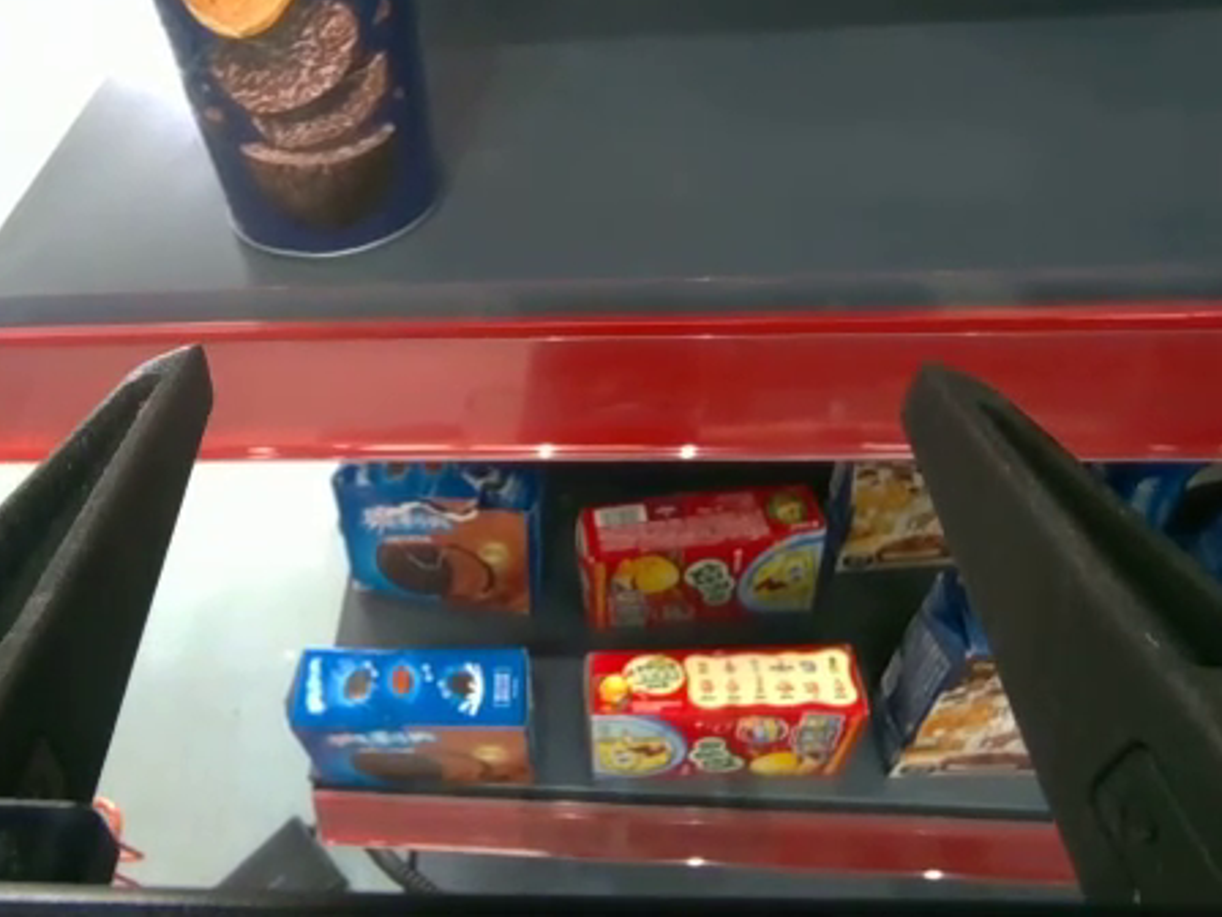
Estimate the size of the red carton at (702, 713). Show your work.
Actual size ≈ 14.7 cm
Edges: (591, 717), (866, 708)
Size in the image = √((866 − 591)² + (717 − 708)²) = 275 px
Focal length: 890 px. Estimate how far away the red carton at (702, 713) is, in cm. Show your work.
Distance = focal length × actual size / size in the image = 890 × 14.7 / 275 = 47.6 cm
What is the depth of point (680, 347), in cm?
23.1
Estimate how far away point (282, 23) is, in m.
0.207
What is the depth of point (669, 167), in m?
0.262
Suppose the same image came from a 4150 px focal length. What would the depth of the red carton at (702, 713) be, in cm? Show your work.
Distance = focal length × actual size / size in the image = 4150 × 14.7 / 275 = 221.8 cm
